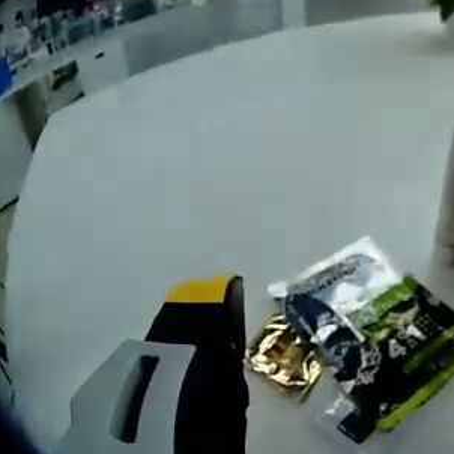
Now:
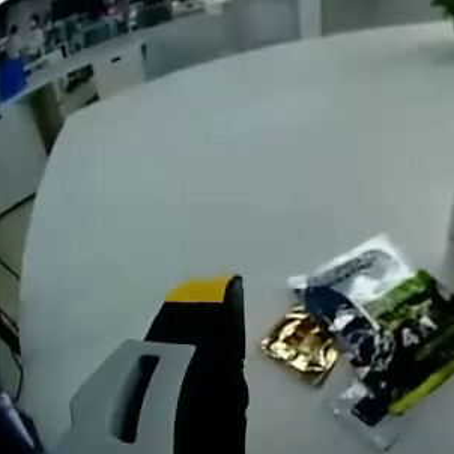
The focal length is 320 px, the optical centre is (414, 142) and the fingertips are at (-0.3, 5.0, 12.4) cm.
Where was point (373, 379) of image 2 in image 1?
[359, 393]
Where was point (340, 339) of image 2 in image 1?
[323, 351]
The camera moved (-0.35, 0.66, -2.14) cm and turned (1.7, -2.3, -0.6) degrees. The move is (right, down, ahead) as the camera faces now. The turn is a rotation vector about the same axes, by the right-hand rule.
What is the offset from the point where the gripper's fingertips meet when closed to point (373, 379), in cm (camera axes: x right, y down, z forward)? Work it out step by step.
Same point in image 1: (359, 393)
Lens distortion: too large to triangulate
Estimated depth ~ 19.1 cm
Right of the camera ~ -3.1 cm
Down from the camera ~ 17.9 cm
Offset = (right, down, depth) - fingertips = (-3.1, 17.9, 19.1) - (-0.3, 5.0, 12.4) = (-2.8, 12.9, 6.7) cm
Would the fingertips close on that exact spot? no
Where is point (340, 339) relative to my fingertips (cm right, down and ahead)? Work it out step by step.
Same point in image 1: (323, 351)
Lens distortion: too large to triangulate
Estimated depth ~ 22.1 cm
Right of the camera ~ -6.0 cm
Down from the camera ~ 16.1 cm
Offset = (right, down, depth) - fingertips = (-6.0, 16.1, 22.1) - (-0.3, 5.0, 12.4) = (-5.7, 11.1, 9.7) cm
Would the fingertips close on that exact spot? no
